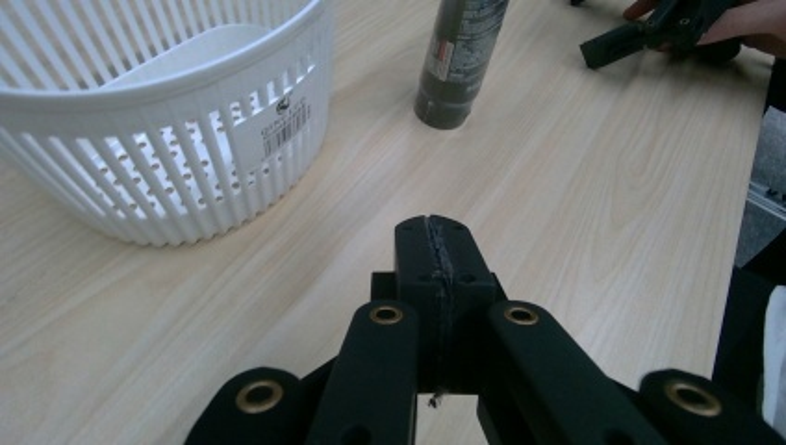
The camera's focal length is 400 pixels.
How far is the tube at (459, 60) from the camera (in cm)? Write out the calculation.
Real size: about 3.6 cm
Endpoints: (427, 51), (486, 68)
Apparent size = sqrt((486 - 427)^2 + (68 - 51)^2) = 61 px
Depth = focal length * real size / apparent size = 400 * 3.6 / 61 = 23.6 cm
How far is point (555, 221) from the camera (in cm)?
24.1
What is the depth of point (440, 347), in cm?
8.3
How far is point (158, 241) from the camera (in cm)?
19.0
